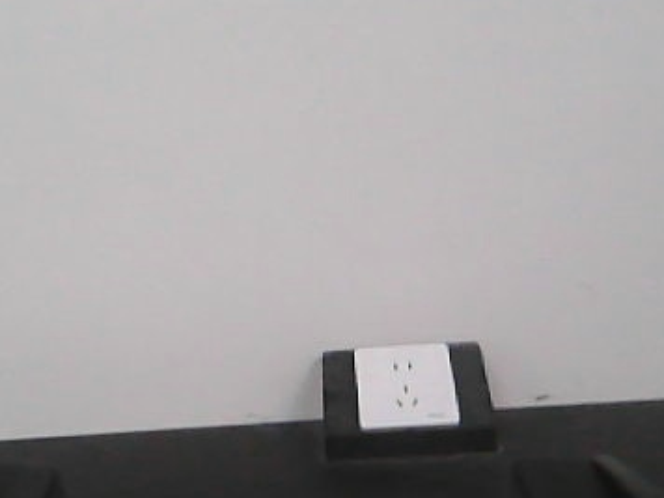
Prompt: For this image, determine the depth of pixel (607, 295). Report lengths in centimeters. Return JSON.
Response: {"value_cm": 85.6}

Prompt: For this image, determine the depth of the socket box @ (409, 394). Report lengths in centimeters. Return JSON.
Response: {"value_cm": 80.9}

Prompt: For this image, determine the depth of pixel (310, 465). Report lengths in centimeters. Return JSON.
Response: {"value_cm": 79.2}

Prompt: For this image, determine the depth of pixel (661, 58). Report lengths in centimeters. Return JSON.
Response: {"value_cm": 80.7}

